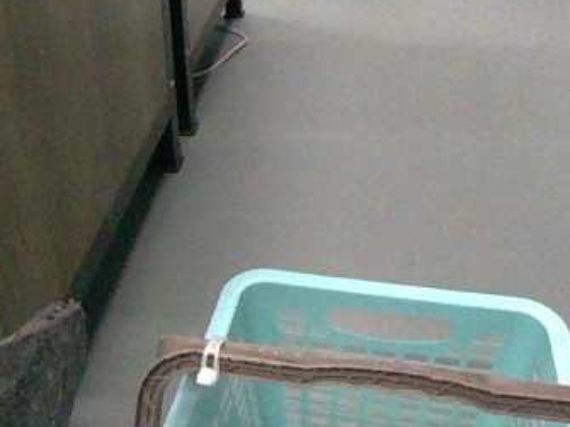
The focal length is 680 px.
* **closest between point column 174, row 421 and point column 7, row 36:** point column 174, row 421
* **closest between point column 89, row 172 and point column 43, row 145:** point column 43, row 145
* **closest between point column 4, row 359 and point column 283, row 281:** point column 4, row 359
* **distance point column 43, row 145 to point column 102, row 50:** 19.3 centimetres
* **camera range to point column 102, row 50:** 75.4 centimetres
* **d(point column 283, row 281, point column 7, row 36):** 30.1 centimetres
